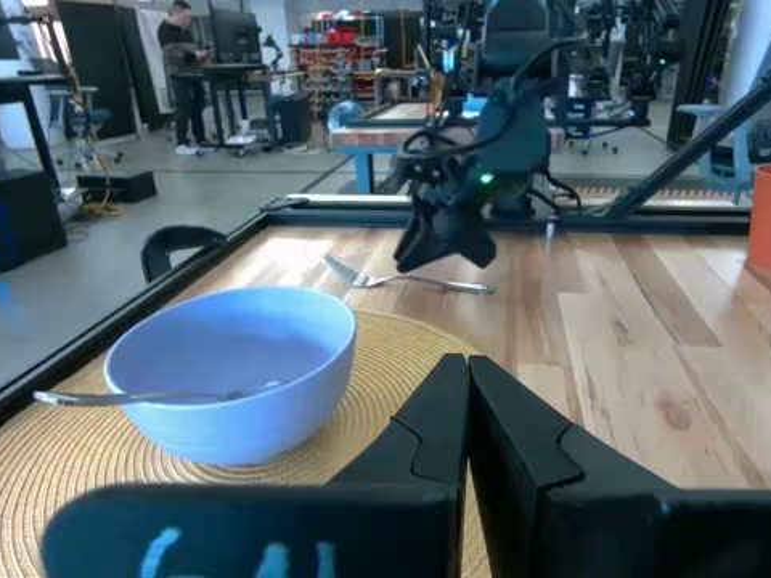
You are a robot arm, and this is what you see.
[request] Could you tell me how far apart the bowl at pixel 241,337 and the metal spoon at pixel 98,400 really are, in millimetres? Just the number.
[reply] 152
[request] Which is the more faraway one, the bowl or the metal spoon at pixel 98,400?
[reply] bowl
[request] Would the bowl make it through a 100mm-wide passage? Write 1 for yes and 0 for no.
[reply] 0
